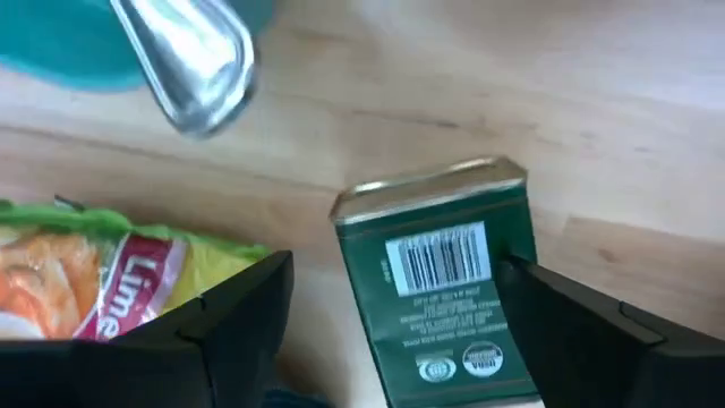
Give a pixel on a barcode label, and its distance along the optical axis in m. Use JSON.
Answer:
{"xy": [448, 283], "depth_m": 0.114}

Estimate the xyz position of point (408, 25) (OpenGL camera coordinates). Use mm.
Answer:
(15, 58, -119)

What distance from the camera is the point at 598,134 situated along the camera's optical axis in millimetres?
126

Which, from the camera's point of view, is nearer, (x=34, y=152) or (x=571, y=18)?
(x=571, y=18)

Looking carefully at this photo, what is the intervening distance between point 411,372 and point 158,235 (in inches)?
3.87

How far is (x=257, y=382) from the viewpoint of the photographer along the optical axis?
81 millimetres

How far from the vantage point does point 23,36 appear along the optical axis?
0.242ft

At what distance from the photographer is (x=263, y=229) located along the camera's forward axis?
0.145 metres

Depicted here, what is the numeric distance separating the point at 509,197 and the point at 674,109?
0.231ft

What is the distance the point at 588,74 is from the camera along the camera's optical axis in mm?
120

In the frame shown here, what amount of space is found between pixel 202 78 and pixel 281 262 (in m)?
0.052

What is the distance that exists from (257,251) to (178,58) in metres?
0.077

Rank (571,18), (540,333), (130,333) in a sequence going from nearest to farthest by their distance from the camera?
(130,333)
(540,333)
(571,18)

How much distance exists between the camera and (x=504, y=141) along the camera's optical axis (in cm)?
12.9

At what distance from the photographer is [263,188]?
14.0cm

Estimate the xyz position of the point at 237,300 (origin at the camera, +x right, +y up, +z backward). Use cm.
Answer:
(-2.5, -1.9, -7.2)

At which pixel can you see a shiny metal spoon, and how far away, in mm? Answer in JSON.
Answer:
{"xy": [194, 56], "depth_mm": 60}

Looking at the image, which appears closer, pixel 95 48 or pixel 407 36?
pixel 95 48

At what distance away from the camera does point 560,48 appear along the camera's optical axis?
0.118 metres
